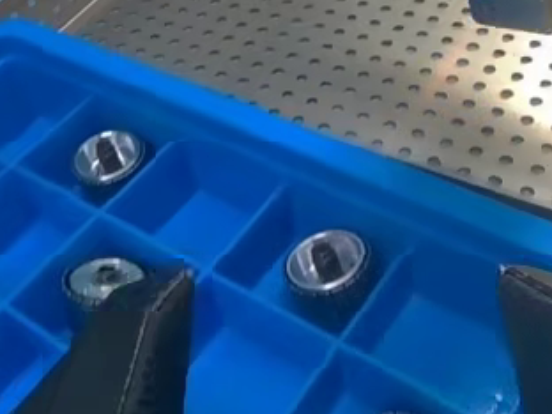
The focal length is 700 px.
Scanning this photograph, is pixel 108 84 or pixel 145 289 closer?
pixel 145 289

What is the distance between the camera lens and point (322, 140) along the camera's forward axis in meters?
0.262

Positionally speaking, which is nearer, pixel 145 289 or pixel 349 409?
pixel 145 289

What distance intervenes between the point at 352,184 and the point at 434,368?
7.1cm

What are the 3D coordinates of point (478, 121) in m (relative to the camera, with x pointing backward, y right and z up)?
(-0.339, 0.098, 0.041)

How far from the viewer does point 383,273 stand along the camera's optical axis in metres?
0.264

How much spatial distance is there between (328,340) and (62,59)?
185 mm

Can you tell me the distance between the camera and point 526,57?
0.370 m

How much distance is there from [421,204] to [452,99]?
131 mm

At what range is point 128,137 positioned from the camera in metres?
0.317

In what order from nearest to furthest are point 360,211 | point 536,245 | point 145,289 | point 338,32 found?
point 145,289, point 536,245, point 360,211, point 338,32

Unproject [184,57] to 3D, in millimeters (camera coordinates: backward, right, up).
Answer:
(-404, -53, 86)

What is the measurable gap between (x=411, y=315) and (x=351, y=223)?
0.041 metres

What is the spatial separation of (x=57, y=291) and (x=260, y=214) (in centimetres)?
8.4

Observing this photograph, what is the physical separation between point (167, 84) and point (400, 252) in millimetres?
122

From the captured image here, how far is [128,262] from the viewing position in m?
0.269

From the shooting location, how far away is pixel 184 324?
3.84 inches

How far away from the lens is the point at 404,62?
1.233ft

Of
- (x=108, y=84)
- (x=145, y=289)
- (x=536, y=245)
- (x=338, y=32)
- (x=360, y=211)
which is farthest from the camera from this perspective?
(x=338, y=32)

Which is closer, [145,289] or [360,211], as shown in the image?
[145,289]

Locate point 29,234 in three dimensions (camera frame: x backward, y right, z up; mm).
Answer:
(-301, -108, -13)

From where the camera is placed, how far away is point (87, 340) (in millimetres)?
78

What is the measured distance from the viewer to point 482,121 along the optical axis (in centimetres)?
33.9
